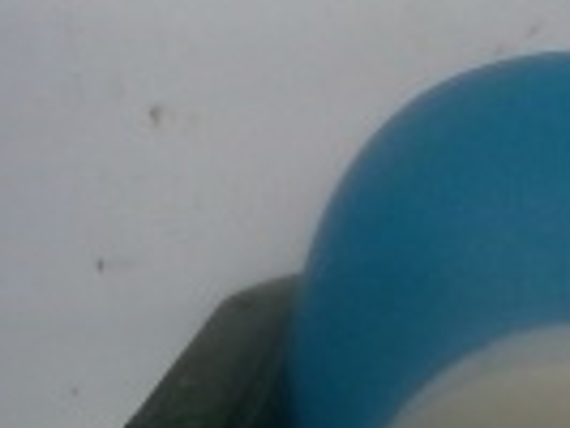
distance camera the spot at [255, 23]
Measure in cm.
25.0 centimeters
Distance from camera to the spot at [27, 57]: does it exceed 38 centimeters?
No
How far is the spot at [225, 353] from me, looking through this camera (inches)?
3.6 inches
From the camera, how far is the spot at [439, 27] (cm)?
23.7 centimeters
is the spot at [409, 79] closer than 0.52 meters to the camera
Yes
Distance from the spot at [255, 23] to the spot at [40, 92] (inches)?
2.4 inches
